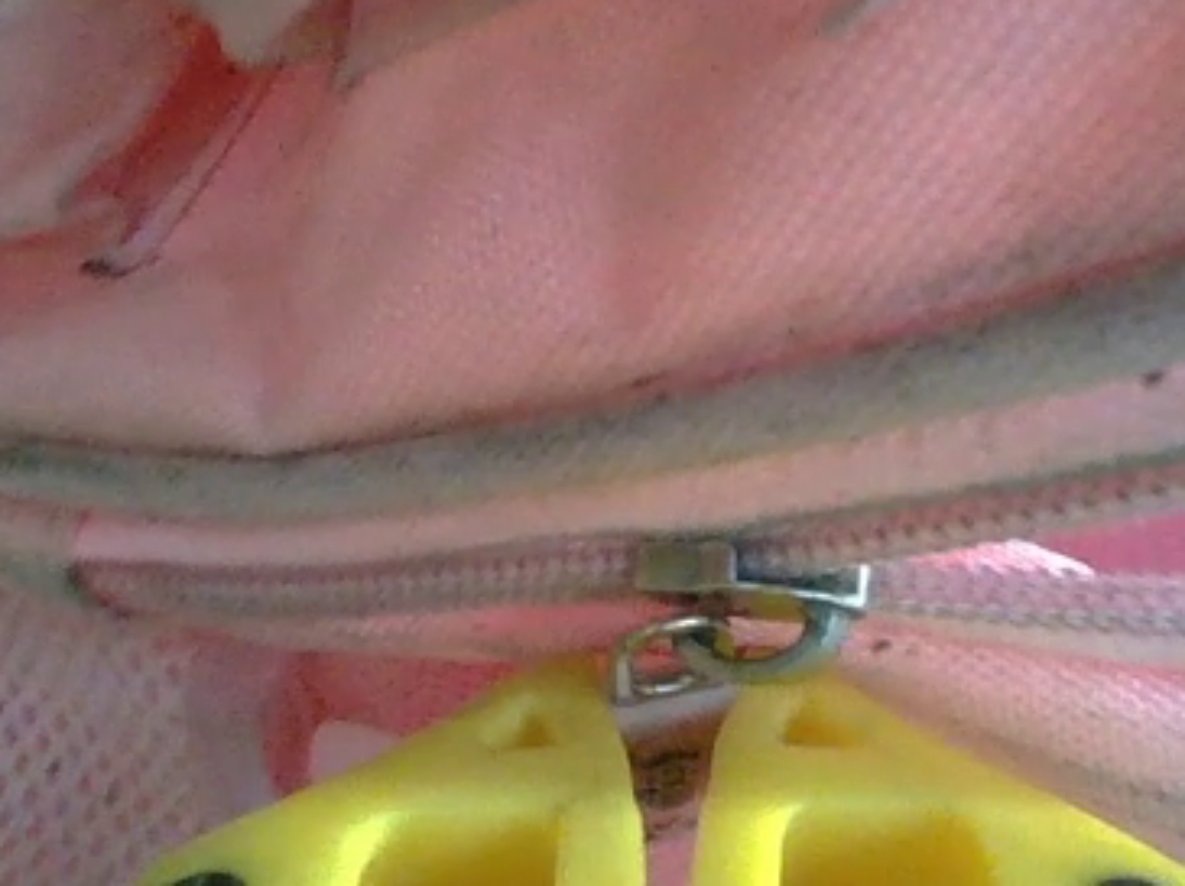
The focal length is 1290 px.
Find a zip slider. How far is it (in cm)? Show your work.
Position in the image: (702, 576)
Edges: (657, 622), (864, 611)
Size in pixels = sqrt((864 - 657)**2 + (622 - 611)**2) = 207 px
Physical size ~ 1.4 cm
Distance = focal length * physical size / size in pixels = 1290 * 1.4 / 207 = 8.7 cm
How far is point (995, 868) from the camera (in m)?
0.066
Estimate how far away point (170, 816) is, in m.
0.117
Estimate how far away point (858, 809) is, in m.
0.072
